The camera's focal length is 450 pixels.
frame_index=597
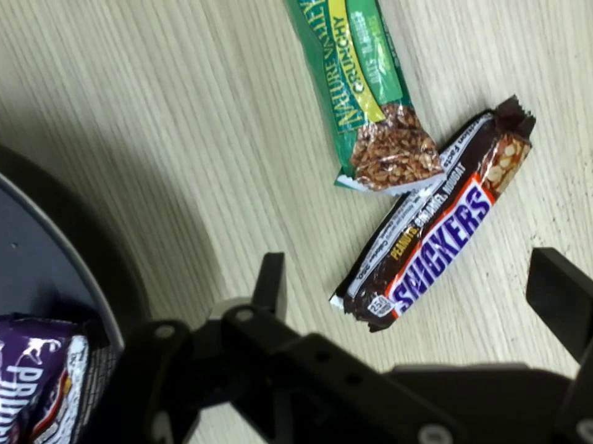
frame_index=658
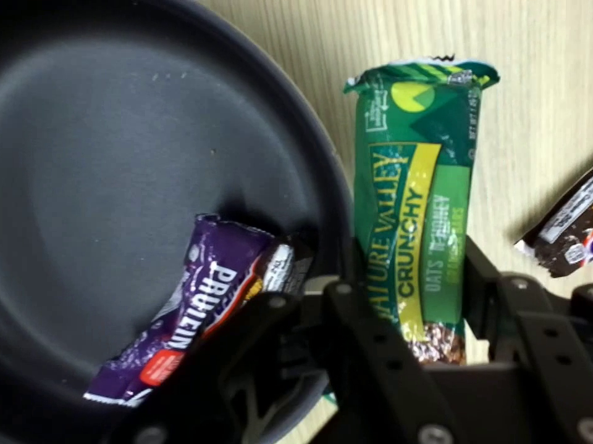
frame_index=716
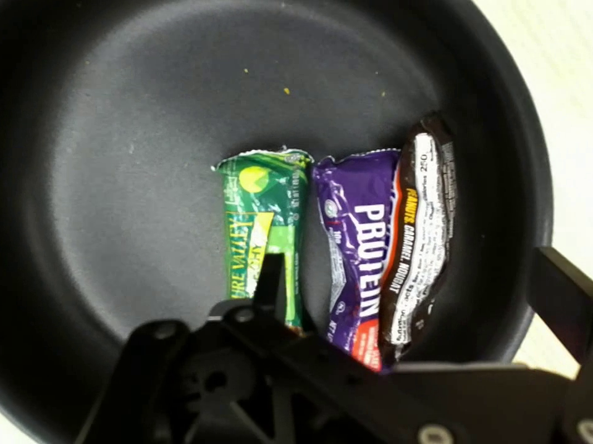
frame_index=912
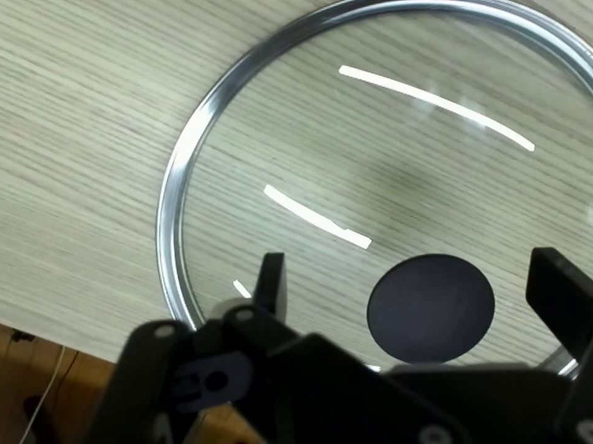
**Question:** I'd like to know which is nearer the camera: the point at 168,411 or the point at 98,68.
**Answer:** The point at 168,411.

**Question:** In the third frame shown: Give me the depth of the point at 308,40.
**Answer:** Approximately 8.9 in.

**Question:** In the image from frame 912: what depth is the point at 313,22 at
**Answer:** Approximately 8.6 in.

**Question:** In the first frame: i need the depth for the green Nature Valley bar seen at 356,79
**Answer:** Approximately 8.2 in.

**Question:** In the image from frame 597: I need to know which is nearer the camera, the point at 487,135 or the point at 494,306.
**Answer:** The point at 487,135.

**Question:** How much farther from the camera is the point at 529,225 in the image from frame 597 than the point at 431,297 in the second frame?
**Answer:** 3.6 in.

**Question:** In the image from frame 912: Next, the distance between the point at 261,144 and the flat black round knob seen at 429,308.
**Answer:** Approximately 4.7 in.

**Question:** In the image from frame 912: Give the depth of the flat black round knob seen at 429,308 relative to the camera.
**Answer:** Approximately 7.8 in.

